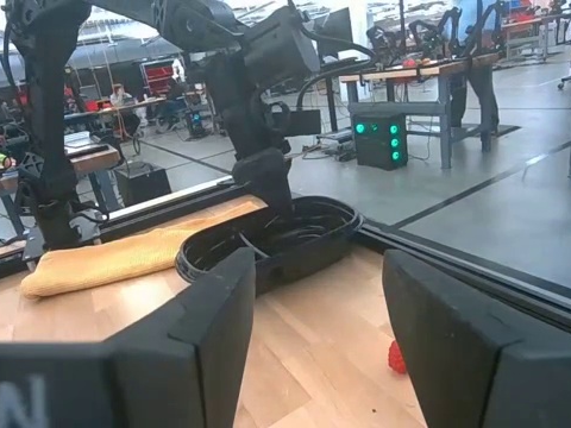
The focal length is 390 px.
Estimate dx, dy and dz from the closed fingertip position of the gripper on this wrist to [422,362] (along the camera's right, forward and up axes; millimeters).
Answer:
(21, -26, -14)

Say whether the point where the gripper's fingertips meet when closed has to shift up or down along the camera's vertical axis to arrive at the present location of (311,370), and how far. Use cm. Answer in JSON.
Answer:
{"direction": "down", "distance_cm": 11.3}

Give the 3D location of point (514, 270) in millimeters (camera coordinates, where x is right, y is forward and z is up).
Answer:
(1050, 1764, -259)

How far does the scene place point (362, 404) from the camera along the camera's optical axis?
28.0 cm

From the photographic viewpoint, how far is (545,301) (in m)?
0.332

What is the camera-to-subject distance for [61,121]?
59.4 cm

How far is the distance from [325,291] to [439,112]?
307.8 centimetres

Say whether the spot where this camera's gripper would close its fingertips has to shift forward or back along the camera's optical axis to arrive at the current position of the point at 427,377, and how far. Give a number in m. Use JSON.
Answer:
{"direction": "back", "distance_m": 0.027}

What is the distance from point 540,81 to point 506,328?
6441 mm

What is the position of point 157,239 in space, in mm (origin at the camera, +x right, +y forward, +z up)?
(-205, 614, -41)

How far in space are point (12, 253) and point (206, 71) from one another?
51.2 centimetres

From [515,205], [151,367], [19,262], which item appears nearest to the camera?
[151,367]

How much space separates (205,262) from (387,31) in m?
3.439

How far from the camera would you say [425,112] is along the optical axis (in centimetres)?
318.3

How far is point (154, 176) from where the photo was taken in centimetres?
248.6

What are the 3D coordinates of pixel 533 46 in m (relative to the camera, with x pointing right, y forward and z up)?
(3.048, 4.699, 2.054)

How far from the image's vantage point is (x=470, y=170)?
9.951 ft

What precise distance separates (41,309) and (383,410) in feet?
1.499

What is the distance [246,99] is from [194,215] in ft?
1.173

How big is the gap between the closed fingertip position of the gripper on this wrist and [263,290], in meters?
0.343

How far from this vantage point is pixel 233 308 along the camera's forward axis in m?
0.082

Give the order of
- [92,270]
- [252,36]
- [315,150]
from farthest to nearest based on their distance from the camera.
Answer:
[315,150] → [92,270] → [252,36]

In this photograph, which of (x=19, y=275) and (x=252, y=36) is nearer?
(x=252, y=36)

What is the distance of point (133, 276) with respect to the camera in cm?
54.8

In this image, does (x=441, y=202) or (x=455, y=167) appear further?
(x=455, y=167)

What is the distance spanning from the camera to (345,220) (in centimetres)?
51.2
